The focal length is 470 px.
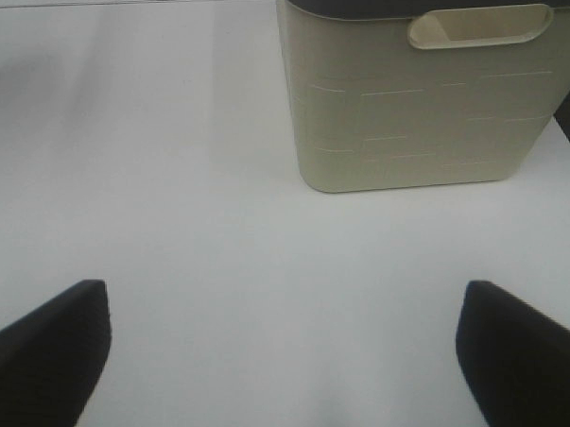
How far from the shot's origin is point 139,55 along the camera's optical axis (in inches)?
22.82

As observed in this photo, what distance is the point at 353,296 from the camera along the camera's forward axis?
39.0 cm

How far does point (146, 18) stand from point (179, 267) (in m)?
0.394

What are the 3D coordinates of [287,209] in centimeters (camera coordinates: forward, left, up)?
(44.2, -0.3, 0.4)

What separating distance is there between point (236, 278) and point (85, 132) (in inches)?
9.49

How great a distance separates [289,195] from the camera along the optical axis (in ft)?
1.481

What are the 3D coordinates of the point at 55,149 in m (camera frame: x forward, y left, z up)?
(0.482, 0.233, 0.065)

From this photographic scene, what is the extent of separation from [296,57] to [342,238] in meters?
0.167

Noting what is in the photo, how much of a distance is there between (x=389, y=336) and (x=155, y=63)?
417mm

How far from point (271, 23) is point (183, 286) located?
1.315 feet

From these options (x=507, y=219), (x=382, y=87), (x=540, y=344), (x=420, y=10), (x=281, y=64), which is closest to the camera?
(x=540, y=344)

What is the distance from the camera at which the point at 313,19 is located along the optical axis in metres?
0.291

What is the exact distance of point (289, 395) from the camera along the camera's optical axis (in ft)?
1.125

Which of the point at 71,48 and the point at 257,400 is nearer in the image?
the point at 257,400

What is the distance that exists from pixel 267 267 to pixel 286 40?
185mm

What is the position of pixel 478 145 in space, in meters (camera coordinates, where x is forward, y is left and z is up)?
(0.408, -0.167, 0.058)

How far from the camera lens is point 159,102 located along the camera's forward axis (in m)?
0.529

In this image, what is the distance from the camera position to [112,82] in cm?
54.8

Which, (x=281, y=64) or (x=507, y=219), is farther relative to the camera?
(x=281, y=64)

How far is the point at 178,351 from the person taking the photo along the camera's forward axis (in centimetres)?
36.0

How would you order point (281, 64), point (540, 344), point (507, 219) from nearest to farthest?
point (540, 344) < point (507, 219) < point (281, 64)

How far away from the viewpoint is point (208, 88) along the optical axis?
21.44 inches
